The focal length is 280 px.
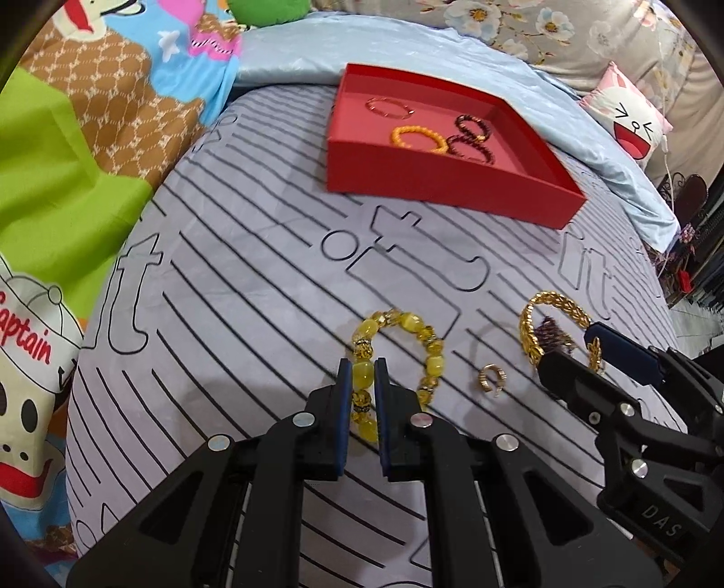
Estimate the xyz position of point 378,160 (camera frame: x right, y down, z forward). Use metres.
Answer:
(0.012, -0.094, 0.181)

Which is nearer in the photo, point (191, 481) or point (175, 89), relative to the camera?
point (191, 481)

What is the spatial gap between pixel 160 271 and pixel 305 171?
143 millimetres

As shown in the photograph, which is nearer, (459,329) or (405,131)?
(459,329)

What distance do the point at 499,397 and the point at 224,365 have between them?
0.540 ft

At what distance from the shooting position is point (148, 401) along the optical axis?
0.118 meters

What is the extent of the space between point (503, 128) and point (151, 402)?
1.600 ft

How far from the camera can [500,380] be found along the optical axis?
155mm

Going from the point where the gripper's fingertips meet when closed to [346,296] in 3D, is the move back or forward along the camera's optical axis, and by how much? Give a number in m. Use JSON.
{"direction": "forward", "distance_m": 0.039}

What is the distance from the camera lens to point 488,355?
0.532ft

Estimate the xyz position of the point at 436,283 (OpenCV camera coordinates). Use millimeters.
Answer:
(50, -7, 182)

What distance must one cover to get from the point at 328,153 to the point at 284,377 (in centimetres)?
14.8

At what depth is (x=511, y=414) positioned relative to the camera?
0.145 meters

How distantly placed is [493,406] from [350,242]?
0.469 ft

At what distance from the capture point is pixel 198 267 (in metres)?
0.164

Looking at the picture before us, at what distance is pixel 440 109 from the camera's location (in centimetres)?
32.6

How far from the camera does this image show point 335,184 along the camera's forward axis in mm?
202

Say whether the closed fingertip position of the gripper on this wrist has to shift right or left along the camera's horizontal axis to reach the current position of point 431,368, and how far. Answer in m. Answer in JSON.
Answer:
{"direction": "right", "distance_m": 0.040}

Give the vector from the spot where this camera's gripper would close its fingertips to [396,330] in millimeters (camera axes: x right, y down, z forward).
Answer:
(20, -13, 32)

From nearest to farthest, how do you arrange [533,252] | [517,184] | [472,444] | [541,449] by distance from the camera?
[472,444] < [541,449] < [517,184] < [533,252]

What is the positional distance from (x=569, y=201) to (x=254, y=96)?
40.2cm

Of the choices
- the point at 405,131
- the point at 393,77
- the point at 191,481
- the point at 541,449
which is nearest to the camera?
the point at 191,481

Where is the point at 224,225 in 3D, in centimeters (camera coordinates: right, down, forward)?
(-10.1, -5.0, 18.2)

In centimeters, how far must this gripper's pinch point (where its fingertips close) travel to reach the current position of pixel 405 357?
3.6

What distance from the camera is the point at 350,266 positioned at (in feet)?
0.590

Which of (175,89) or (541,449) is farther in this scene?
(175,89)

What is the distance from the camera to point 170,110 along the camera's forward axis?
0.224 metres
